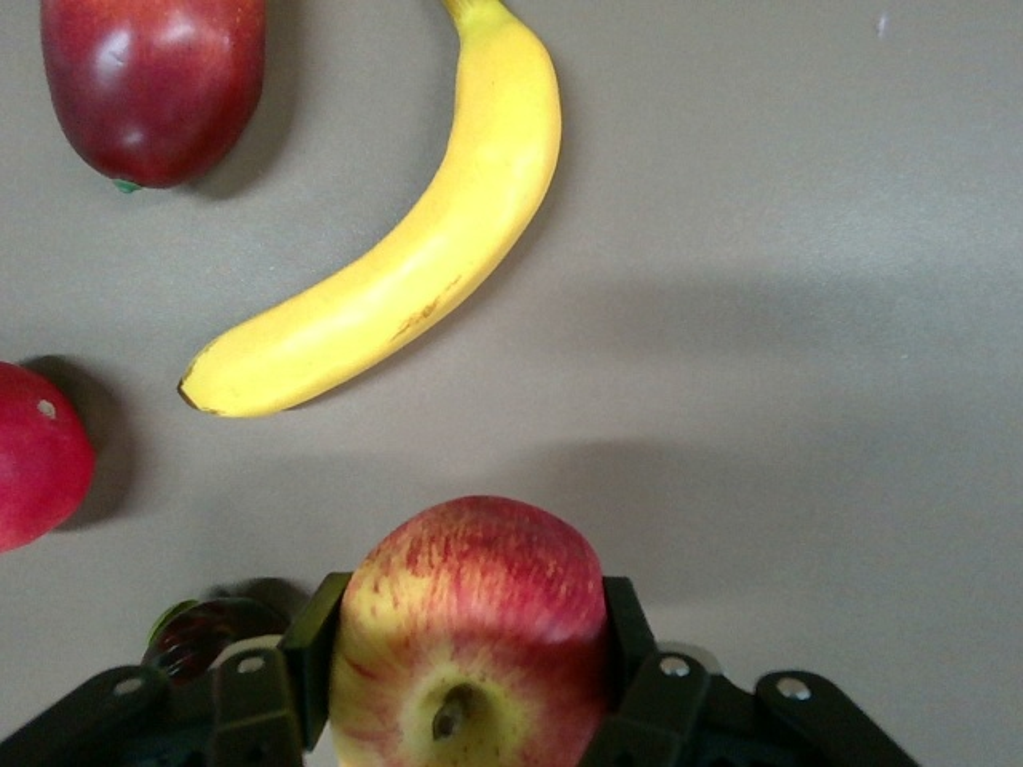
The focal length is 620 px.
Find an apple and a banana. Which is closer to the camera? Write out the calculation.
Apple: at (470, 659), depth ≈ 12.3 cm
Banana: at (331, 331), depth ≈ 21.4 cm
Comparison: 12.3 < 21.4
Closer to the camera: apple
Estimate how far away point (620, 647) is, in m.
0.125
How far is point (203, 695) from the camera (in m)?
0.109
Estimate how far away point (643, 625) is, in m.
0.131
